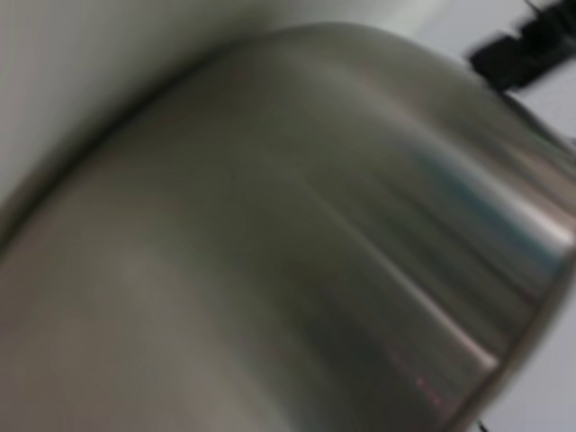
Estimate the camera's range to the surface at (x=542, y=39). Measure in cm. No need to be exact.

23 cm

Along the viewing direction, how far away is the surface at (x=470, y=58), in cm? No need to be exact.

24 cm

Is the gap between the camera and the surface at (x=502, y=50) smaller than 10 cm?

No

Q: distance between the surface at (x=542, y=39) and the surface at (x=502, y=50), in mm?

16 mm

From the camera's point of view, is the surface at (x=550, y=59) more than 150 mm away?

Yes

